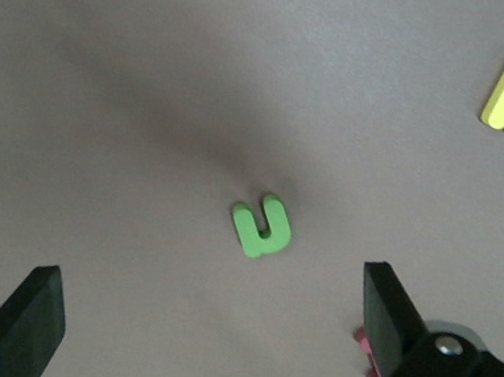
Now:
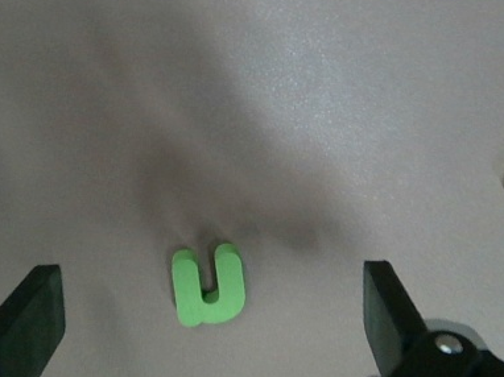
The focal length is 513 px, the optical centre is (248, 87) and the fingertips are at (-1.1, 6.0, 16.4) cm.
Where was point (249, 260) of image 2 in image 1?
[290, 204]
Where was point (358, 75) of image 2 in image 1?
[348, 52]
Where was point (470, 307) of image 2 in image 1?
[469, 216]
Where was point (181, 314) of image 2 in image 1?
[245, 249]
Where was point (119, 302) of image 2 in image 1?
[199, 246]
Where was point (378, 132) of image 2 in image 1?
[371, 93]
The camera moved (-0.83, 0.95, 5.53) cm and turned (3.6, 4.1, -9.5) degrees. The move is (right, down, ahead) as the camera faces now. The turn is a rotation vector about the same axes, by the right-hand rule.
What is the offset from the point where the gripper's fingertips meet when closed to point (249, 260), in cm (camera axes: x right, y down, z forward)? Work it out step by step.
Match in image 1: (290, 204)
Lens distortion: small
Without the rotation = (290, 204) rotated by (-3.6, -4.1, 9.5) degrees = (231, 240)
Shift in y = 240 - 260 = -20 px
Pixels from centre = 240 - 87 = 153 px
Depth = (focal length * move down - pixels from centre * move ahead) / shift = (513 * 0.95 - 153 * 5.53) / (-20) = (487.35 - 846.09) / (-20) = -358.74 / (-20) = 17.9 cm
Right of the camera = (x - centre x) * depth / focal length = (249 - 248) * 17.9 / 513 = 0.0 cm
Down from the camera = (y - centre y) * depth / focal length = (260 - 87) * 17.9 / 513 = 6.0 cm
Offset = (right, down, depth) - fingertips = (0.0, 6.0, 17.9) - (-1.1, 6.0, 16.4) = (1.1, 0.0, 1.5) cm
Between the fingers? maybe
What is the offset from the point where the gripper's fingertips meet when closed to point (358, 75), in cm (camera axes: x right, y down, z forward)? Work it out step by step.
Match in image 1: (348, 52)
Lens distortion: small
Without the rotation = (348, 52) rotated by (-3.6, -4.1, 9.5) degrees = (312, 98)
Shift in x = 312 - 358 = -46 px
Pixels from centre = 312 - 248 = 64 px
Depth = (focal length * move right - pixels from centre * move ahead) / shift = (513 * (-0.83) - 64 * 5.53) / (-46) = (-425.79 - 353.92) / (-46) = -779.71 / (-46) = 17.0 cm
Right of the camera = (x - centre x) * depth / focal length = (358 - 248) * 17.0 / 513 = 3.6 cm
Down from the camera = (y - centre y) * depth / focal length = (75 - 87) * 17.0 / 513 = -0.4 cm
Offset = (right, down, depth) - fingertips = (3.6, -0.4, 17.0) - (-1.1, 6.0, 16.4) = (4.7, -6.4, 0.6) cm
Between the fingers? no
